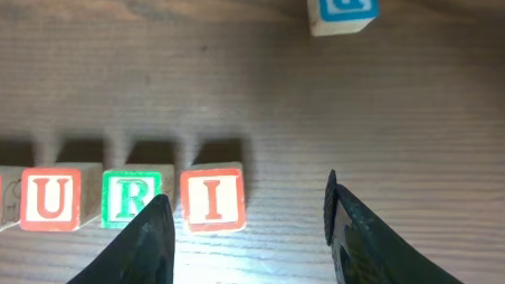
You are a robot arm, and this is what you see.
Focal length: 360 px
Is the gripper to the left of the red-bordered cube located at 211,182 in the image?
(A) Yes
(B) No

(B) No

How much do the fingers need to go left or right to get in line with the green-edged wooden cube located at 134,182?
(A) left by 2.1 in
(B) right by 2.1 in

(A) left by 2.1 in

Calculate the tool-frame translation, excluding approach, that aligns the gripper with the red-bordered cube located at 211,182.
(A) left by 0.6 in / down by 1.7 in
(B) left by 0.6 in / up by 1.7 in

(A) left by 0.6 in / down by 1.7 in

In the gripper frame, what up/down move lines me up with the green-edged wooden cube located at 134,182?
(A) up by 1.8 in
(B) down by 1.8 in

(B) down by 1.8 in

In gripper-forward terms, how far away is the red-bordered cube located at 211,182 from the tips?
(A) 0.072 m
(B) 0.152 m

(A) 0.072 m

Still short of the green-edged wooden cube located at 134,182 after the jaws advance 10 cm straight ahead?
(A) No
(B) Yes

(A) No

